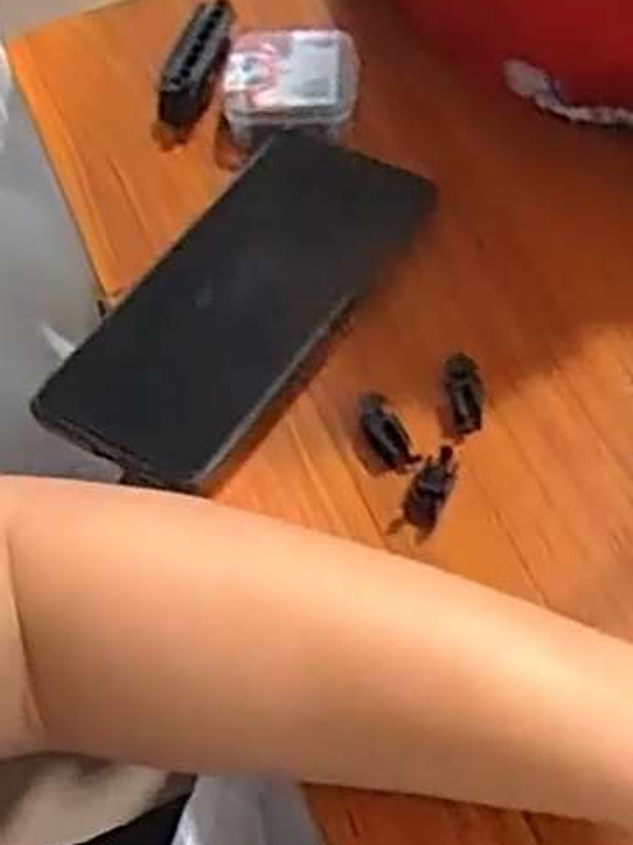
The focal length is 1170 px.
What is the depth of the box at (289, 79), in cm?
49.0
